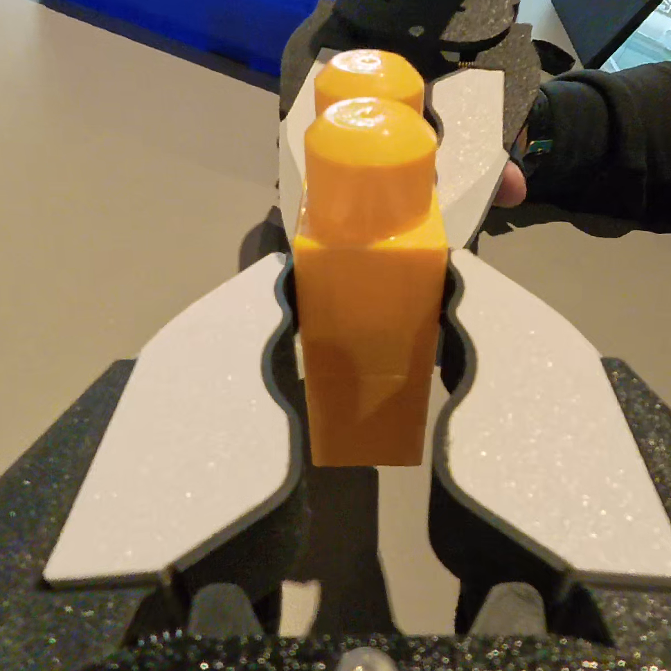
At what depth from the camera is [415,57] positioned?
0.214m

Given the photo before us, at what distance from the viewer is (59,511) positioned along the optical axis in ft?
0.239

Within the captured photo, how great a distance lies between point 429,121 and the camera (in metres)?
0.197

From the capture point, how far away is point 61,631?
0.200ft

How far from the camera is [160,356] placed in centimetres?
9.7

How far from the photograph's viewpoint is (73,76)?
1.042 feet

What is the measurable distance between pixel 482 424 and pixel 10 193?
0.237 m

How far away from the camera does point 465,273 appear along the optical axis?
0.382ft

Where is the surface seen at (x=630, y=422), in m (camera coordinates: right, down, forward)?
(0.045, 0.013, 0.081)

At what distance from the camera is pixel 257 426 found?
8.3 centimetres

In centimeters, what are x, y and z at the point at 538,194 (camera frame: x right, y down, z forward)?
(14.4, -10.1, 37.8)

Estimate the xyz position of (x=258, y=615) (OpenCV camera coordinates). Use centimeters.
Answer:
(-2.0, 7.7, 16.3)

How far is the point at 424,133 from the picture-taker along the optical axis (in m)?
0.100
